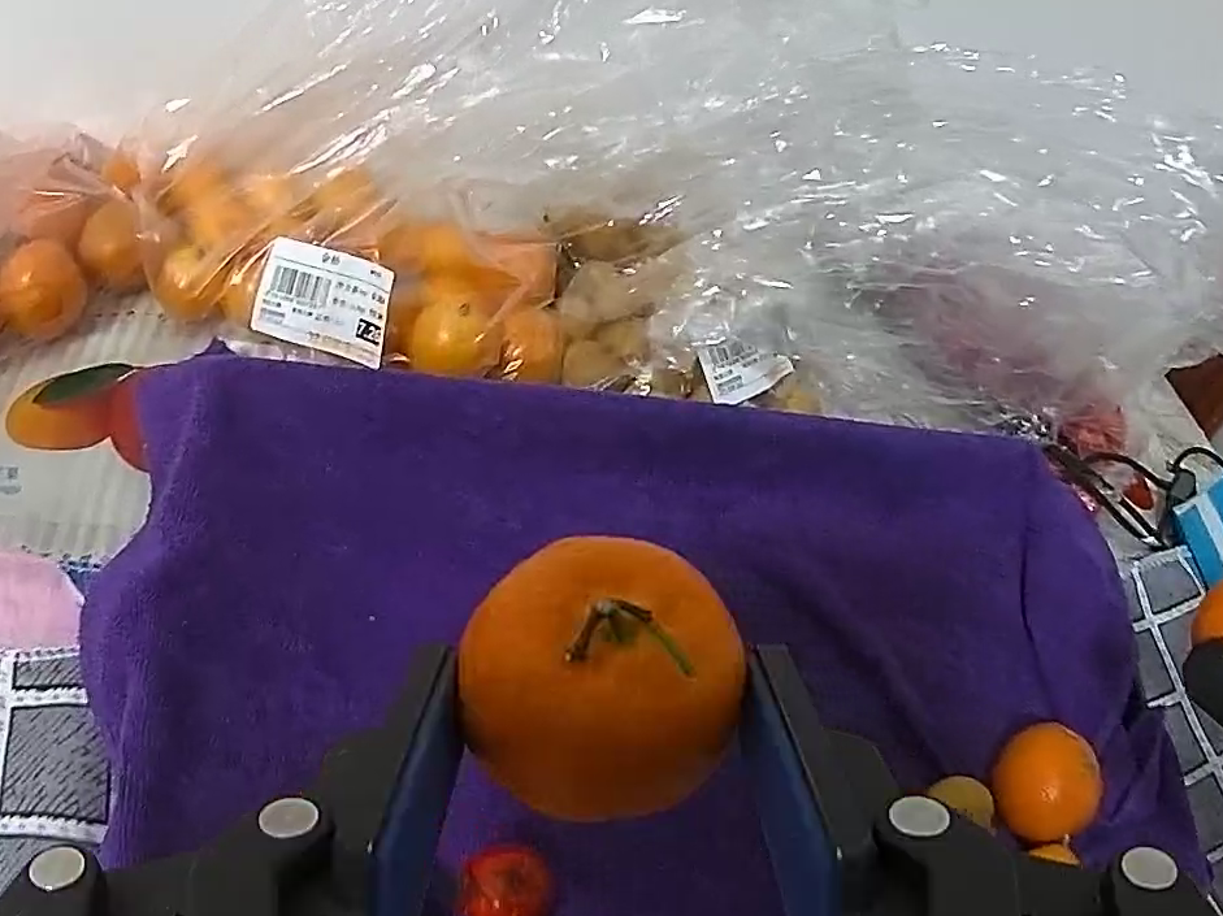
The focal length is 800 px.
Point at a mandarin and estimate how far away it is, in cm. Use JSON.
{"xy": [602, 676], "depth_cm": 10.0}
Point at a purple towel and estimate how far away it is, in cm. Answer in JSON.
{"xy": [563, 472], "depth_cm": 26.7}
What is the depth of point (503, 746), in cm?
10.3
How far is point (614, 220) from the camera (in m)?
0.30
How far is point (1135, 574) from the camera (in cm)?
32.0
